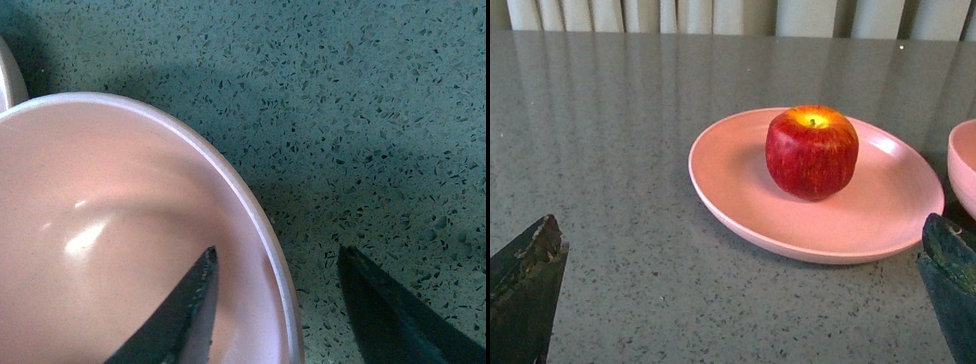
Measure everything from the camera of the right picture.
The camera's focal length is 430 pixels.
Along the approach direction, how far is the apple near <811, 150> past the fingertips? 183 mm ahead.
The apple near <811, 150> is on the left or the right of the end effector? The answer is right.
